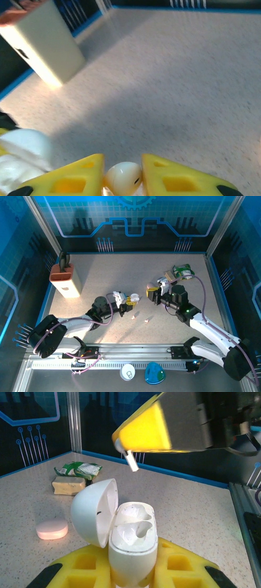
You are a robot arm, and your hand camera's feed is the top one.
What gripper opening do I need for the white earbud at (122, 178)? Report lengths in mm. Reply in plain English. roughly 16 millimetres
Work out how far the white earbud at (122, 178) is from the camera's viewpoint. Report lengths in mm. Reply in plain English. It's 84 millimetres away.
